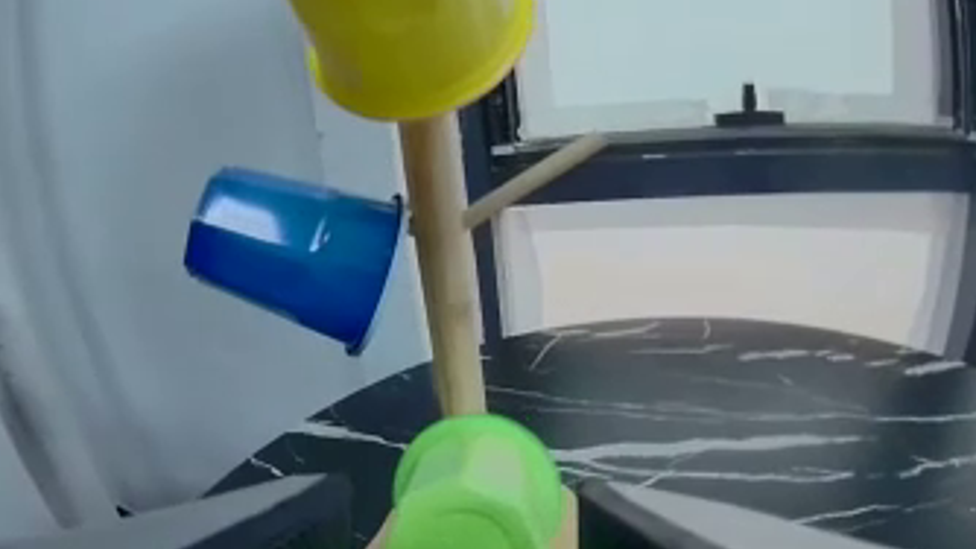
Tell me how wide the blue cup at (311, 255) is. Reply in plain English. Roughly 4.8 cm.
Compare the blue cup at (311, 255) with the small green plastic cup at (477, 492): which one is closer to the camera? Reply in plain English. The small green plastic cup, by the look of it.
